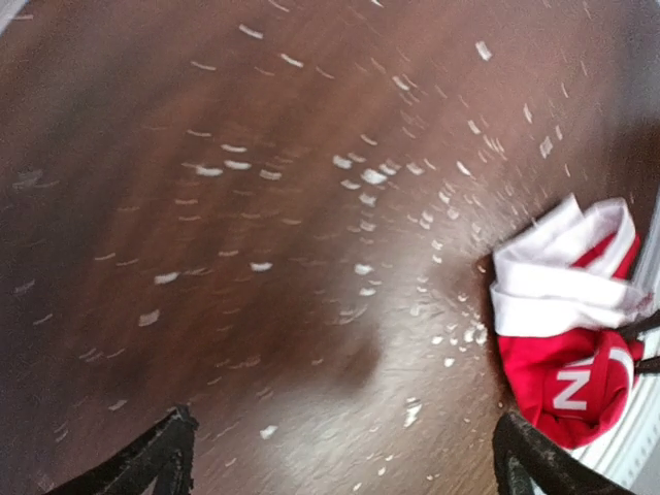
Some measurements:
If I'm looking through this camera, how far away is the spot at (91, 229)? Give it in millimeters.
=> Roughly 121 mm.
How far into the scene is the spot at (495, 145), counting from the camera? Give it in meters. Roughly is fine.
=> Roughly 0.16 m.
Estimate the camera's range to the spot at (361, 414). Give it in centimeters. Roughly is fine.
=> Roughly 14 cm.
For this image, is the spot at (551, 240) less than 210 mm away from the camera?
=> Yes.
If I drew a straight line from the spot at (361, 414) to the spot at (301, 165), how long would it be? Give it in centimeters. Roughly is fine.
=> Roughly 11 cm.
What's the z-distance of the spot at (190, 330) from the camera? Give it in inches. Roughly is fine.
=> Roughly 5 in.
